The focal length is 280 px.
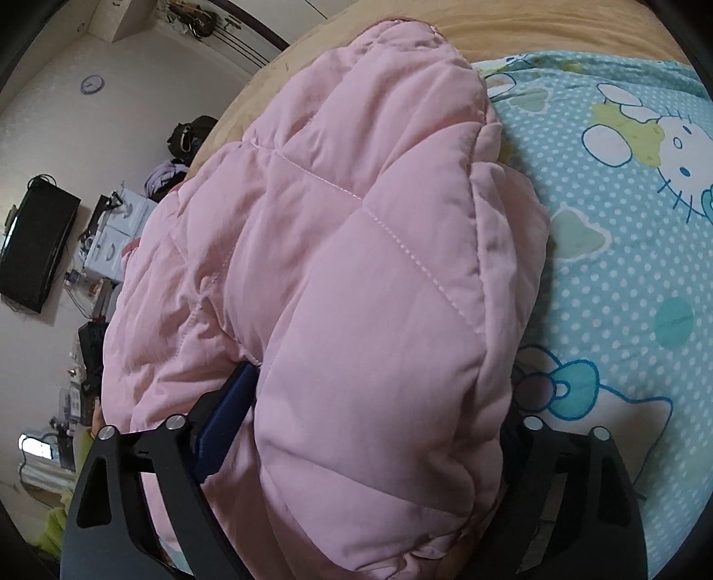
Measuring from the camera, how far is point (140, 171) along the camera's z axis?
145.0cm

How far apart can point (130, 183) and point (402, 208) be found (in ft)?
7.426

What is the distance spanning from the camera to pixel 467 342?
0.056 metres

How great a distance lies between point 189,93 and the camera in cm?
173.0

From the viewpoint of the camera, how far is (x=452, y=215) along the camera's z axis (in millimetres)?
65

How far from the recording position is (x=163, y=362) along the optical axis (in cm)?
11.1

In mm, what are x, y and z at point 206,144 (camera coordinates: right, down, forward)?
(-594, -601, 866)

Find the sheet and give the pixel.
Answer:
[624, 222]

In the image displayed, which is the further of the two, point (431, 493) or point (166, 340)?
point (166, 340)

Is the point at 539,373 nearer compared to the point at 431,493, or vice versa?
the point at 431,493

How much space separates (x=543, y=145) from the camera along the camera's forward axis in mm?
101

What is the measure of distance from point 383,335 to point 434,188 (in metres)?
0.042

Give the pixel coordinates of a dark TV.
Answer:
(35, 249)

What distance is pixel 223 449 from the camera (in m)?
0.069

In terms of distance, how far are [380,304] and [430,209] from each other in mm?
29

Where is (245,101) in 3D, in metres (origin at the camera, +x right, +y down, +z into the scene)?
(-0.403, -0.707, 0.770)

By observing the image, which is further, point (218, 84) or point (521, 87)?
point (218, 84)

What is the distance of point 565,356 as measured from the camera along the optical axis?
73 mm

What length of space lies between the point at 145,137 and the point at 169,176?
0.750m
